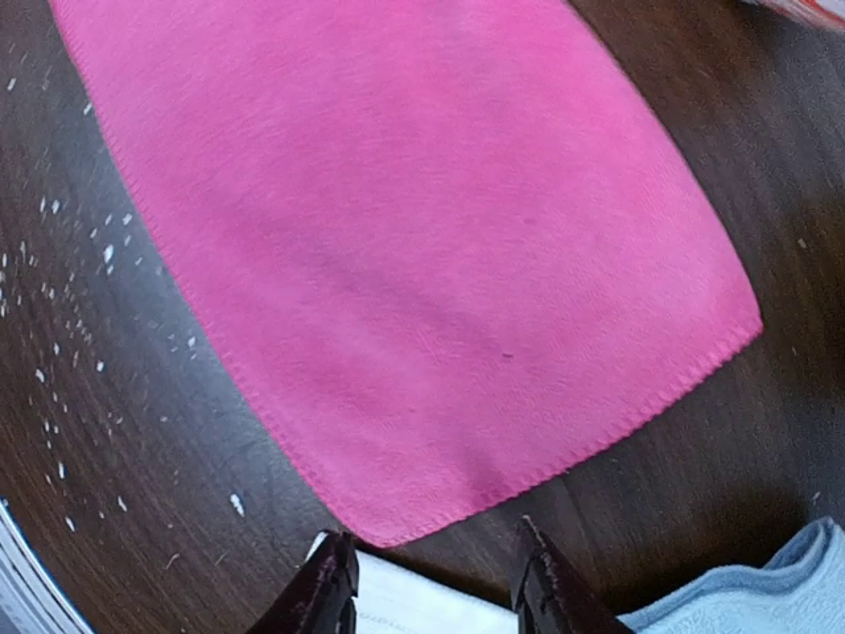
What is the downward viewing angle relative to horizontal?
about 80 degrees
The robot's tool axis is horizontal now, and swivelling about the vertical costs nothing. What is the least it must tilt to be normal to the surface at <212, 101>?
about 89 degrees
